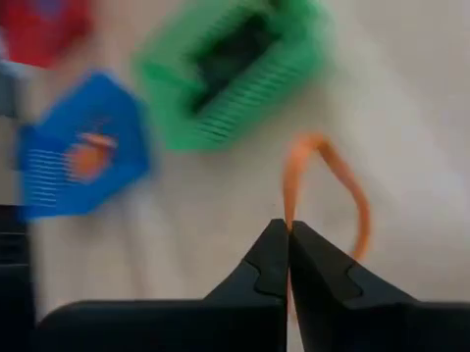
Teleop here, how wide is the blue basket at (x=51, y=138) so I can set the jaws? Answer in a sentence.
The width across the blue basket at (x=51, y=138) works out to 157 millimetres.
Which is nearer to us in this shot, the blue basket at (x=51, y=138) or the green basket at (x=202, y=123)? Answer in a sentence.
Weighing the blue basket at (x=51, y=138) against the green basket at (x=202, y=123) for camera distance, the nearer is the green basket.
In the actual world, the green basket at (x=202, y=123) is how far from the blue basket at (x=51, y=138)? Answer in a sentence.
The distance from the green basket at (x=202, y=123) to the blue basket at (x=51, y=138) is 241 millimetres.
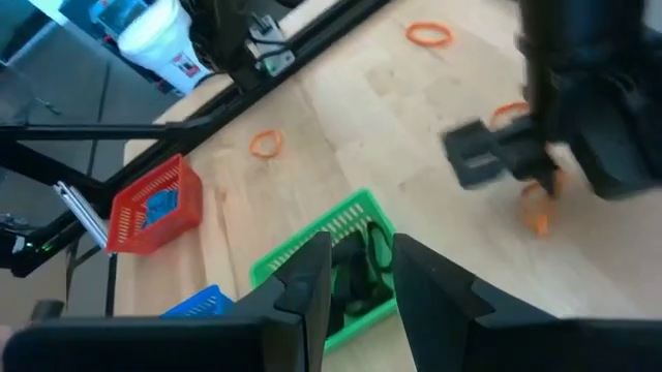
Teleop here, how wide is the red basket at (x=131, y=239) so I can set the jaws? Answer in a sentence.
The width across the red basket at (x=131, y=239) works out to 161 millimetres.
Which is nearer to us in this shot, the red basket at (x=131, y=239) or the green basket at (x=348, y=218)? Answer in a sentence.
Weighing the red basket at (x=131, y=239) against the green basket at (x=348, y=218) for camera distance, the nearer is the green basket.
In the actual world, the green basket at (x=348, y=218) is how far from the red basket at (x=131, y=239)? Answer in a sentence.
The distance from the green basket at (x=348, y=218) to the red basket at (x=131, y=239) is 337 millimetres.
